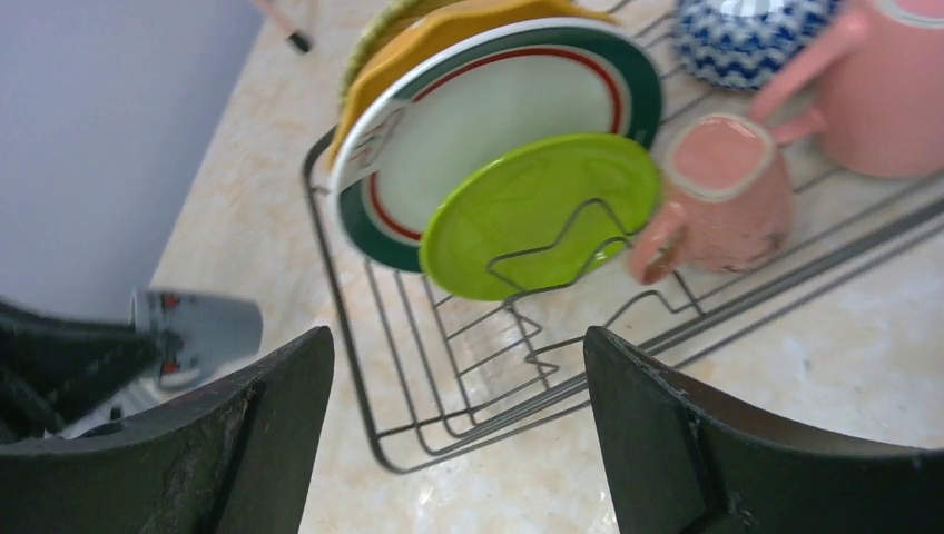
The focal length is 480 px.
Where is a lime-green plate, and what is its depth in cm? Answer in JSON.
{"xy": [502, 216], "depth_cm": 27.3}
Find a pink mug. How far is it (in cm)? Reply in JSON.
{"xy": [719, 225], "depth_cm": 23.6}
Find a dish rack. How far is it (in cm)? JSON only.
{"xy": [460, 386], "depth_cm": 38.6}
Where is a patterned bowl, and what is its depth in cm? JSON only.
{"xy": [738, 36], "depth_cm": 28.4}
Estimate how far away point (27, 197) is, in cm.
57.9
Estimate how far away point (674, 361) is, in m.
0.314
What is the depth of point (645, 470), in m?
0.100
